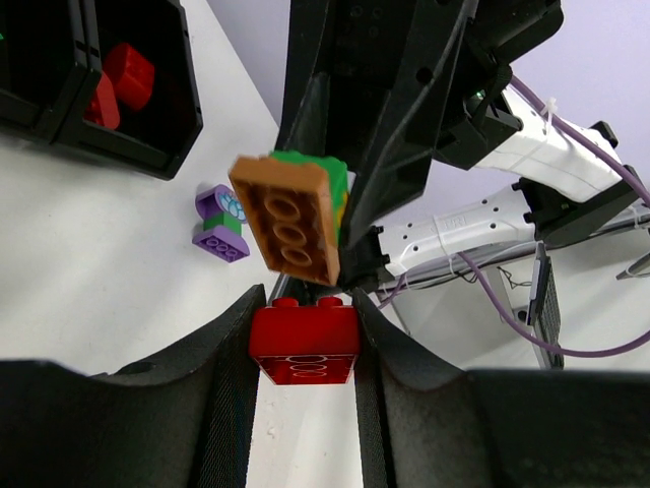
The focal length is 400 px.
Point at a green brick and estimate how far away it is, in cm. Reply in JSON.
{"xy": [224, 219], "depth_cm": 46.0}
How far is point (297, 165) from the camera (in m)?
0.120
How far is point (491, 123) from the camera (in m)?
0.303
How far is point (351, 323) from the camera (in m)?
0.119
